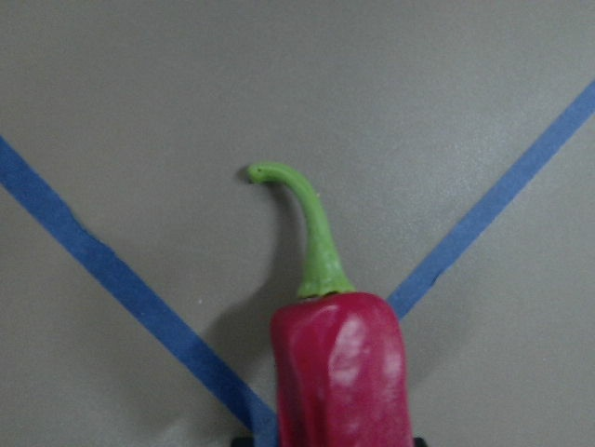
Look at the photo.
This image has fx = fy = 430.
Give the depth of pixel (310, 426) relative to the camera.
Somewhere near 125 mm.
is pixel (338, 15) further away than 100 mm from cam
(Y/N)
Y
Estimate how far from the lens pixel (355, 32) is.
Depth: 165 mm.
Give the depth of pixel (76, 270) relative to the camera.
Somewhere near 146 mm.
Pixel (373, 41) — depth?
Roughly 167 mm.
